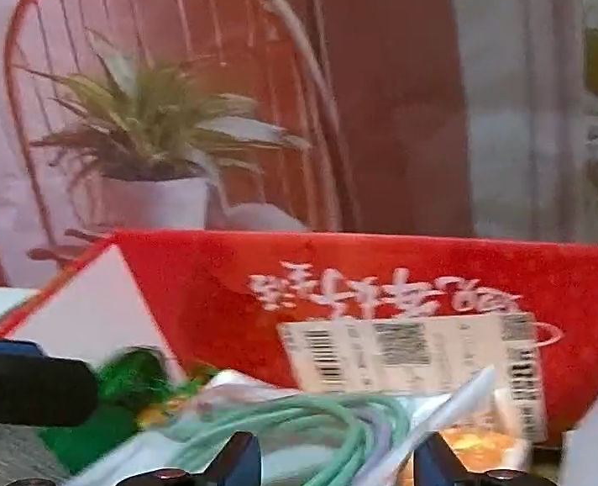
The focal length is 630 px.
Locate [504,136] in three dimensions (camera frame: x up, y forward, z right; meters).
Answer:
(0.084, 0.464, 0.157)

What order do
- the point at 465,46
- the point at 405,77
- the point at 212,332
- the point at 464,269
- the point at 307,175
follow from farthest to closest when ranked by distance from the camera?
the point at 307,175
the point at 405,77
the point at 465,46
the point at 212,332
the point at 464,269

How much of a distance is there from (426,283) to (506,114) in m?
0.235

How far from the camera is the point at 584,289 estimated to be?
244 millimetres

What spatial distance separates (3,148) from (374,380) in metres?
0.609

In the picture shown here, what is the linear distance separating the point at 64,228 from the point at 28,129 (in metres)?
0.132

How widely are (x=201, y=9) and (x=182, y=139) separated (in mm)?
133

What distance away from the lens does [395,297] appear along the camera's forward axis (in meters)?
0.286

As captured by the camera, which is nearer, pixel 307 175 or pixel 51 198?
pixel 307 175

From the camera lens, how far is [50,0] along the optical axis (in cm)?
58.1

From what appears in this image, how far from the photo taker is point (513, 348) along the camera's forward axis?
269mm

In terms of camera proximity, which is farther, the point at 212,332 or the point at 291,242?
the point at 212,332

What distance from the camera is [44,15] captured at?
59.3 centimetres

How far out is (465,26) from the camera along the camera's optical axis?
43.4 cm

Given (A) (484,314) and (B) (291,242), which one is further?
(B) (291,242)

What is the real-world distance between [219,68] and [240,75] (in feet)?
0.070

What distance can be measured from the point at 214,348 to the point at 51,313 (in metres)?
0.097

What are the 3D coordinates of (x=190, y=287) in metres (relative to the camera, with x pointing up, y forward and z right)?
(-0.024, 0.340, -0.060)

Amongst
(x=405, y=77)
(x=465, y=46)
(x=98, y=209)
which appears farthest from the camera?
(x=98, y=209)

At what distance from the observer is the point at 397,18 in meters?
0.453

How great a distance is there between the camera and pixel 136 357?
0.328m

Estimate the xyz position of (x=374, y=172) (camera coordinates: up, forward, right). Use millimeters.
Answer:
(60, 532, 64)

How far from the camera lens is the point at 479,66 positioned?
445 mm
